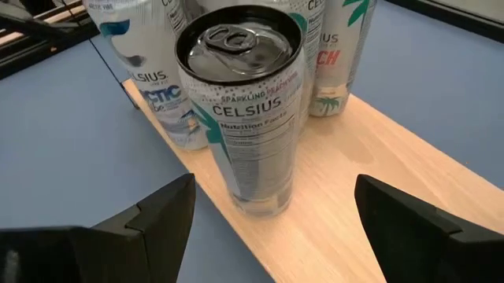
<question>What planar nudge makes the fingers point straight at the tall silver canned beverage located at <240, 54> in centimetres? Tell me briefly.</question>
<answer>Shift it 1.7cm to the left and 5.3cm up.</answer>
<question>tcp to the tall silver canned beverage located at <240, 54> along the approach axis, how far
(in centimetres) Tell me briefly.</question>
<answer>1.6cm from the fingertips.</answer>
